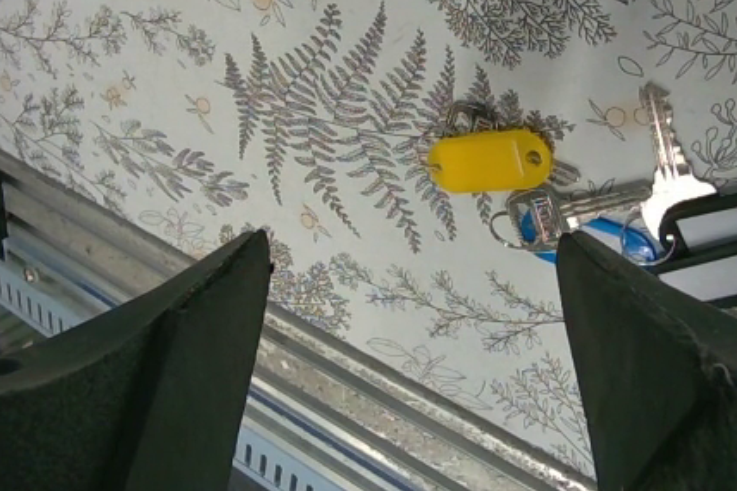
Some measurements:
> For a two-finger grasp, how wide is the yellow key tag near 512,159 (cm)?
2.2cm
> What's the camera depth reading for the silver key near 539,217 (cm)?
24.3cm
